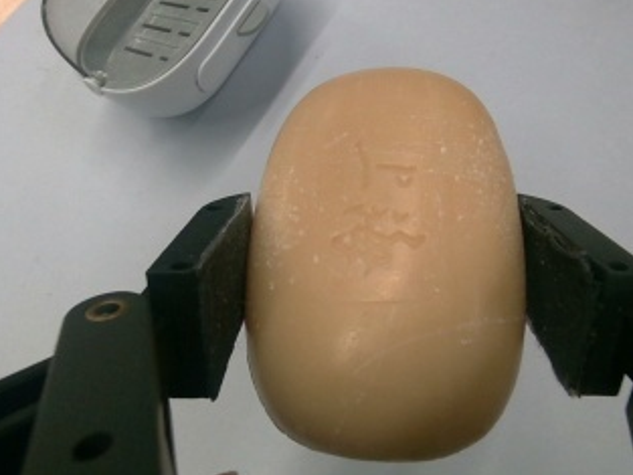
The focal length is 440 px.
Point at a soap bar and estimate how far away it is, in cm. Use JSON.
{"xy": [385, 316], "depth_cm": 7.9}
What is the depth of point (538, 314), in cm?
9.3
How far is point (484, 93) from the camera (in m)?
0.230
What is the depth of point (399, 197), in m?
0.087
